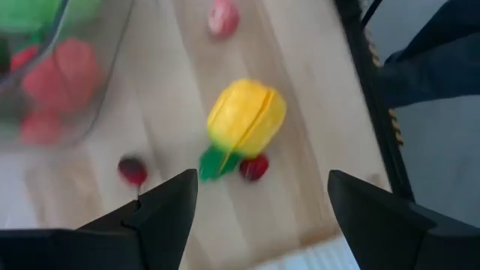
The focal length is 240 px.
Operator: If the image were rotated a full 360 degrees, which side would the dark cherry @ (x=132, y=169) be on, right or left?
Robot: left
Operator: Scanning the image from left to right, is the dark cherry @ (x=132, y=169) passed before the red berry?
Robot: yes
Operator: Turn the image upside down: which of the red berry or the yellow fruit @ (x=246, y=118) would now appear lower?
Robot: the yellow fruit
